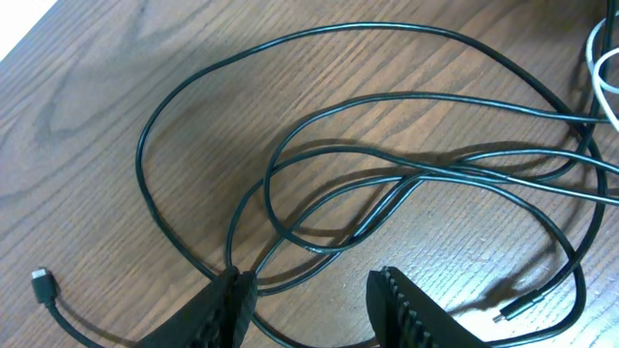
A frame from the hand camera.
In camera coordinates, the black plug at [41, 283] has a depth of 24.5 cm.
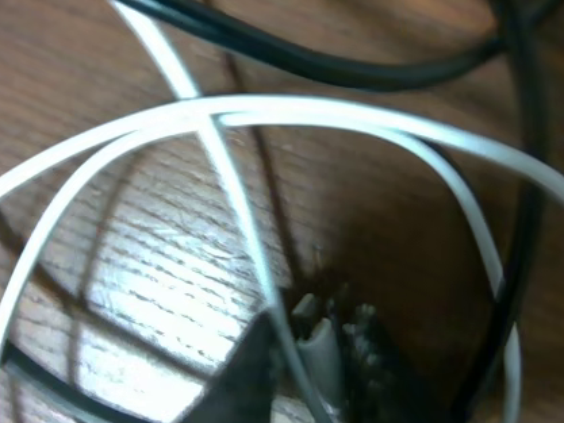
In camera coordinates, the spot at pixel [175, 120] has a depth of 9.6 cm.
